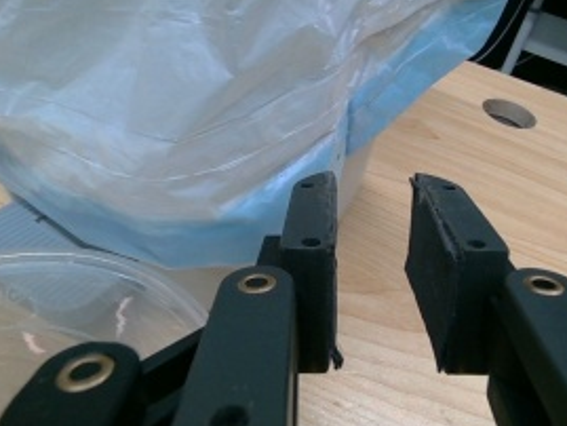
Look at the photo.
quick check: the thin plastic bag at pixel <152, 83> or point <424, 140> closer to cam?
thin plastic bag at pixel <152, 83>
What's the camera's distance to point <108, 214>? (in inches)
5.3
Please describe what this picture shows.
The picture shows the two black jaws of an open gripper above a light wooden surface, next to crinkled, translucent white and blue plastic and a clear, rounded plastic object.
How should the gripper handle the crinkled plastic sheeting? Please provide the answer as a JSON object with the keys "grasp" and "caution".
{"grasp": "Pinch a loose fold or edge gently between the two jaws.", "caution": "Move slowly and avoid pulling hard, as thin plastic may tear or snag."}
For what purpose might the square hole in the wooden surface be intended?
The hole is round, not square; its purpose is unclear.
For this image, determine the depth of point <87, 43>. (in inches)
4.3
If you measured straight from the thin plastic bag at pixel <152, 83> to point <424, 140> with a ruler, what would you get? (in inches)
10.9
